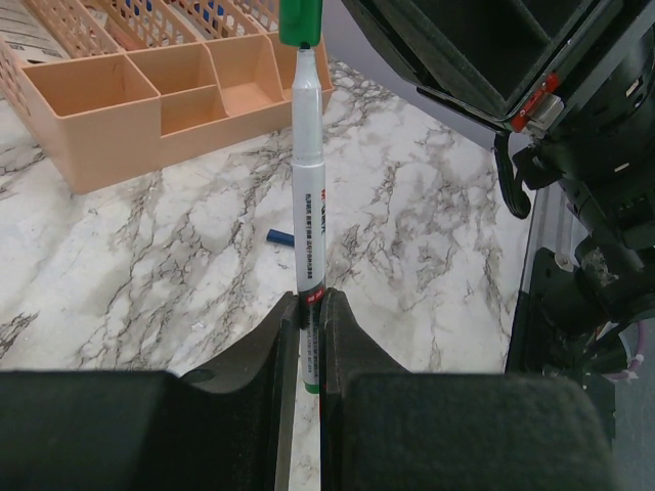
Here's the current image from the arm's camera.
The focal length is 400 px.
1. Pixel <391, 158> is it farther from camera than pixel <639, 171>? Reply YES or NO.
YES
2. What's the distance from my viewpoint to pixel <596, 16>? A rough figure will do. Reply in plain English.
The distance from the camera to pixel <596, 16> is 118 mm.
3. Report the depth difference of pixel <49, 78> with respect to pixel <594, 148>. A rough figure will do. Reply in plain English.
Pixel <49, 78> is more remote from the camera than pixel <594, 148> by 135 mm.
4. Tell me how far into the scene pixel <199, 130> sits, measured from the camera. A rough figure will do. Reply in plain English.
Relative to the camera, pixel <199, 130> sits at a depth of 404 mm.
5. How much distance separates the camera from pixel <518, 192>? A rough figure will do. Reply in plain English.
In camera coordinates, pixel <518, 192> has a depth of 230 mm.
